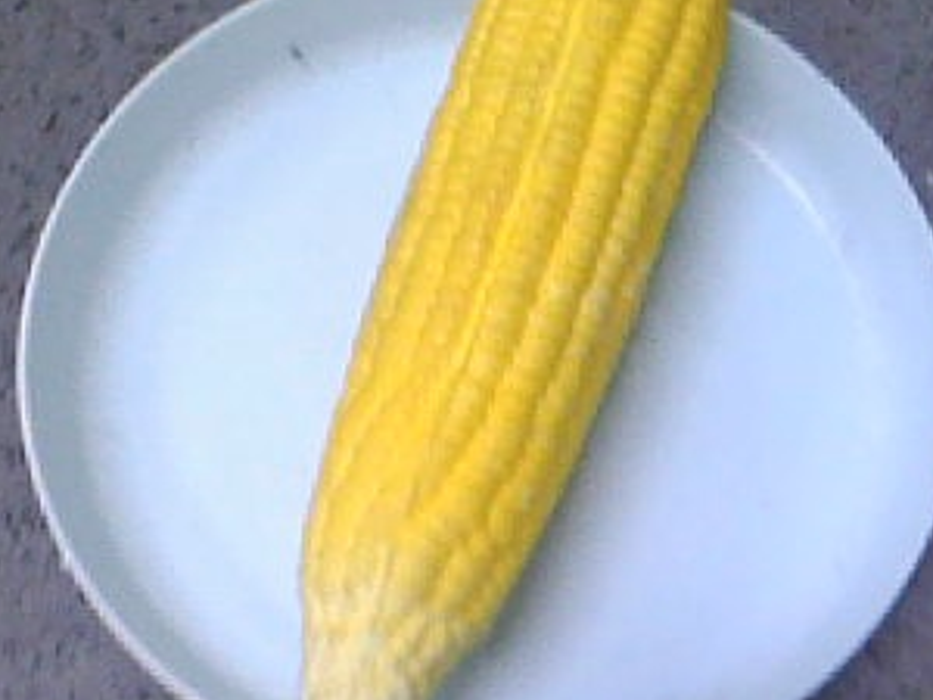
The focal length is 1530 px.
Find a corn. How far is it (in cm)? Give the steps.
Position in the image: (561, 141)
Endpoints: (370, 302), (607, 387)
Apparent span = √((607 − 370)² + (387 − 302)²) = 252 px
Physical span ≈ 4.7 cm
Distance = focal length × physical span ÷ apparent span = 1530 × 4.7 ÷ 252 = 28.5 cm
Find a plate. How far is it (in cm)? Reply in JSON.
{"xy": [747, 514], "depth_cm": 31.3}
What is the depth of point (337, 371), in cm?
31.6
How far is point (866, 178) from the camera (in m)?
0.319
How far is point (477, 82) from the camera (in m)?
0.290
